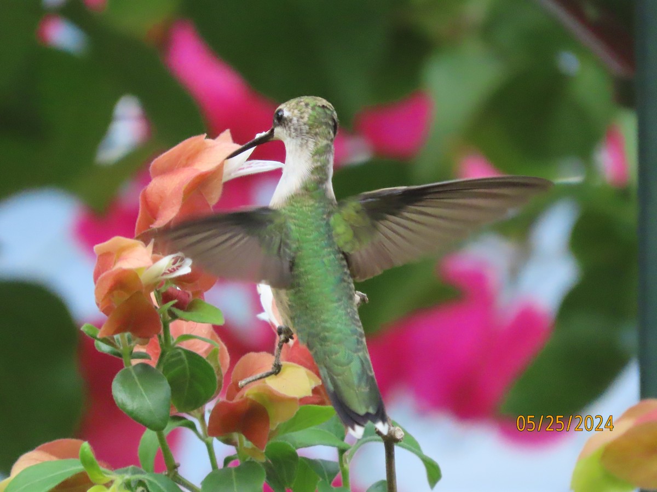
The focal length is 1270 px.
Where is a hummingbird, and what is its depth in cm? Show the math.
Position in the image: (335, 247)
Edges: (220, 276), (549, 181)
Size in the image = sqrt((549 - 220)^2 + (276 - 181)^2) = 342 px
Real size ≈ 7.5 cm
Distance = focal length * real size / size in the image = 1270 * 7.5 / 342 = 27.9 cm
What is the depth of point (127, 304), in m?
0.22
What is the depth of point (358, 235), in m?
0.29
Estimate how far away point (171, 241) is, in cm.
23.2
